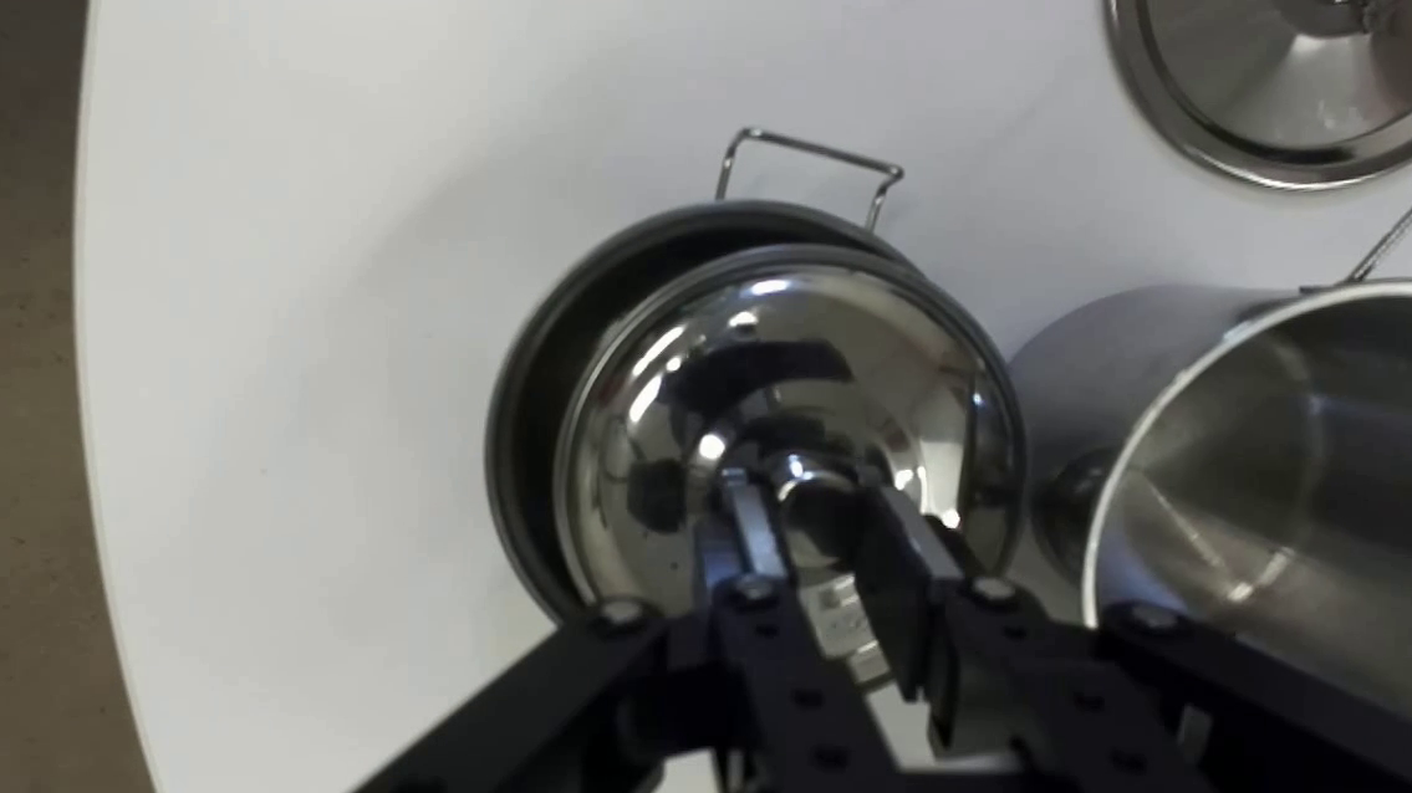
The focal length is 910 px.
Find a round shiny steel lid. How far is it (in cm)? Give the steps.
Location: (799, 364)
Edges: (583, 384), (1017, 511)
Apparent size = √((1017 - 583)² + (511 - 384)²) = 452 px
True size ≈ 9.0 cm
Distance = focal length · true size / apparent size = 910 · 9.0 / 452 = 18.1 cm
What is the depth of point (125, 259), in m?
0.213
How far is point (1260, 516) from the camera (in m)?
0.225
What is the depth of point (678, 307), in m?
0.178
